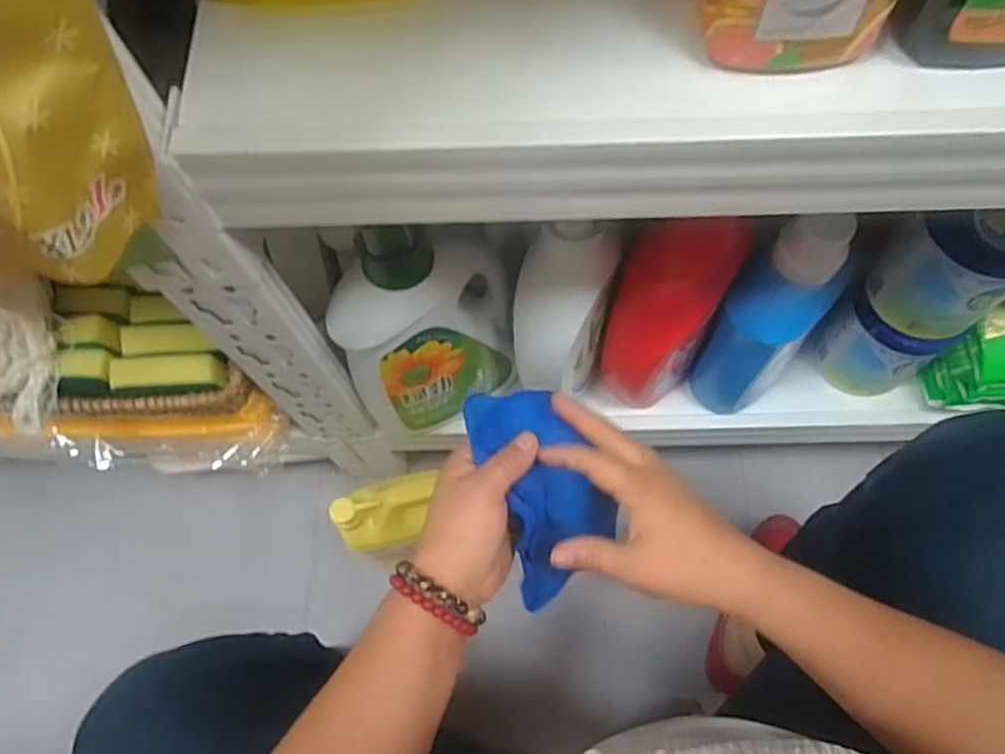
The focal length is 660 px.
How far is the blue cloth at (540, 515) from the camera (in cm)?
45.1
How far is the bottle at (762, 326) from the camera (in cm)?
64.9
